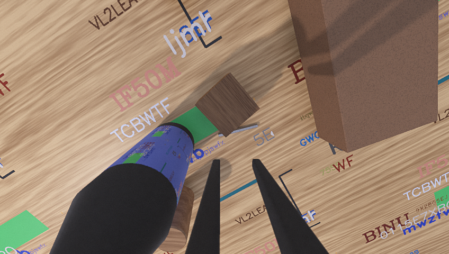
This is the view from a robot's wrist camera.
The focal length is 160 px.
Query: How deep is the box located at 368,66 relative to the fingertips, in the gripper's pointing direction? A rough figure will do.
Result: Around 5 centimetres forward.
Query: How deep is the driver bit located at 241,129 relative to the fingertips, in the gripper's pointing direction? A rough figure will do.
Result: Around 10 centimetres forward.
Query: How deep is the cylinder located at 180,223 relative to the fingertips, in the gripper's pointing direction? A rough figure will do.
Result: Around 4 centimetres forward.
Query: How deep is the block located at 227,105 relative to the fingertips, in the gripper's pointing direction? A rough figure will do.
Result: Around 6 centimetres forward.
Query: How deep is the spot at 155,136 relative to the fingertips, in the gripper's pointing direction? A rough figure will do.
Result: Around 5 centimetres forward.
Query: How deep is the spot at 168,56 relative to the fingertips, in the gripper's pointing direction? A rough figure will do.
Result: Around 10 centimetres forward.
